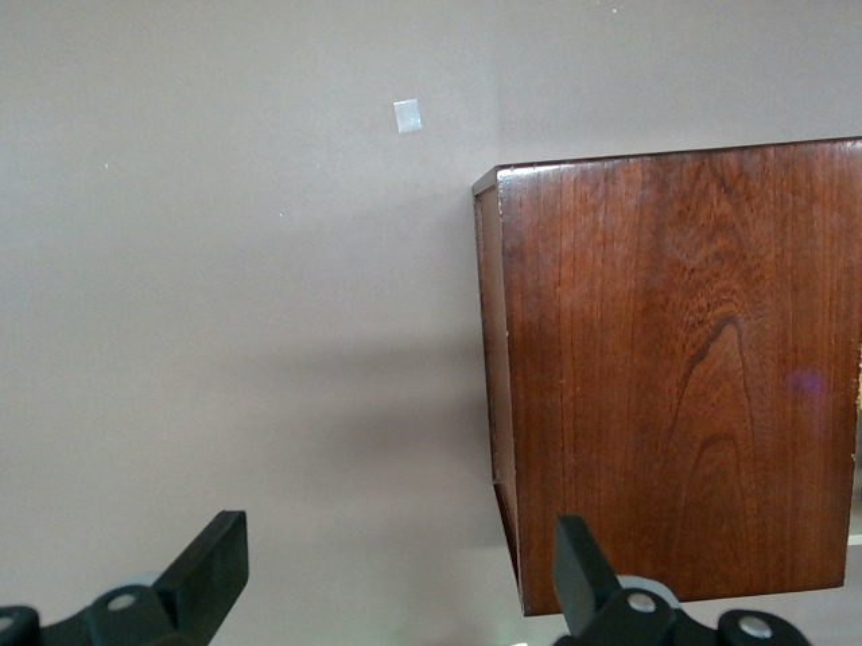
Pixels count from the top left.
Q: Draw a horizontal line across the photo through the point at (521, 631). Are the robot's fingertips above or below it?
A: The robot's fingertips appear above the point at (521, 631) in the photo.
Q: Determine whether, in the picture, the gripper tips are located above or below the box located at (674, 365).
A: In the picture, the gripper tips are below the box located at (674, 365).
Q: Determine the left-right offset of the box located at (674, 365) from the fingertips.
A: Estimate: 17.8 cm to the right.
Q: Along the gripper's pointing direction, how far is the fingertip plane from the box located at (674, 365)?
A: Still 20.4 cm.
